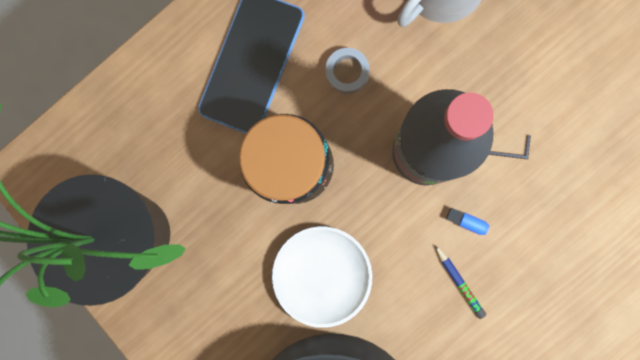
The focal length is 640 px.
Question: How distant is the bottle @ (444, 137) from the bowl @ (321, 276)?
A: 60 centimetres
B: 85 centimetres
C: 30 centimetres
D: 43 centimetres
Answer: C

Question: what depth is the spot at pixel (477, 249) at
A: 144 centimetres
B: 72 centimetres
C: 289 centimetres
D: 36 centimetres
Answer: B

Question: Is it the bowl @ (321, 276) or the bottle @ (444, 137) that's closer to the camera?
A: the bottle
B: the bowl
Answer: A

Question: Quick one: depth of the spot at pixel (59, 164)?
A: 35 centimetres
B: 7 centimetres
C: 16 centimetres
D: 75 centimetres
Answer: D

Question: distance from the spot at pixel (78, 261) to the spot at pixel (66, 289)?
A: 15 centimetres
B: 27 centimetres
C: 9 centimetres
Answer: B

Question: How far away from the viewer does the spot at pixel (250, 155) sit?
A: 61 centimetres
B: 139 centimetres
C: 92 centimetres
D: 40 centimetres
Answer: A

